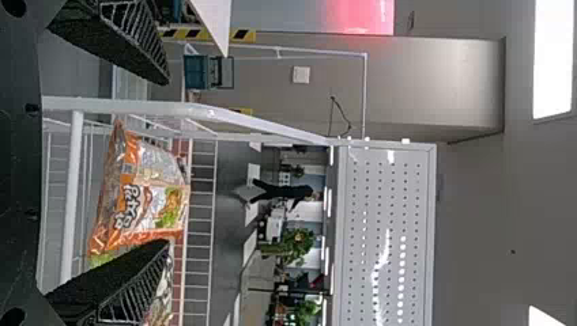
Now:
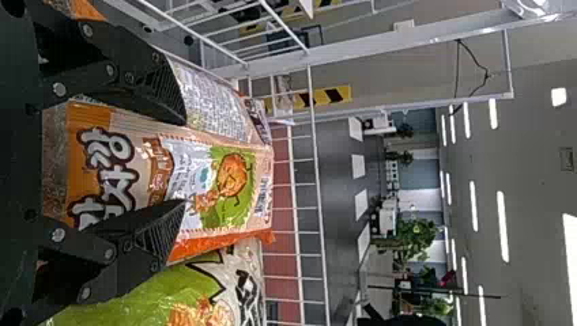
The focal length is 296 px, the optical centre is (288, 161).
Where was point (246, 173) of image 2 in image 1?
[178, 200]
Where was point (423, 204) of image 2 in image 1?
[308, 215]
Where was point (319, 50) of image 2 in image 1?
[222, 136]
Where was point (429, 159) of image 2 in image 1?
[317, 175]
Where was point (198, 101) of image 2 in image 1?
[158, 168]
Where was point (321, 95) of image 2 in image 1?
hidden
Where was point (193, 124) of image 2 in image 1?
[156, 181]
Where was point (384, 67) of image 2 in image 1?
[282, 101]
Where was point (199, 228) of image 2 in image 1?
[151, 231]
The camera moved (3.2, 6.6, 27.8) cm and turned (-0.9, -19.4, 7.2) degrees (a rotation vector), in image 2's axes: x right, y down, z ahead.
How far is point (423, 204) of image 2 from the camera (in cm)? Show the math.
Same point in image 1: (308, 215)
Lens distortion: small
Without the rotation = (308, 215) rotated by (0.9, 19.4, -7.2) degrees = (422, 205)
Parallax in x = 422 − 423 = -1 px, too small to triangulate
Estimated depth ≈ 752.4 cm
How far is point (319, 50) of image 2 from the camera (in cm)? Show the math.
Same point in image 1: (222, 136)
Lens distortion: small
Without the rotation = (222, 136) rotated by (0.9, 19.4, -7.2) degrees = (320, 134)
Parallax in y = 134 − 50 = 84 px
Pixels from centre = 134 − 161 = -27 px
Depth = (focal length × move down − pixels from centre × move ahead) / parallax = (296 × 6.6 − (-27) × 27.8) / 84 = (1953.6 − (-750.6)) / 84 = 2704.2 / 84 = 32.2 cm
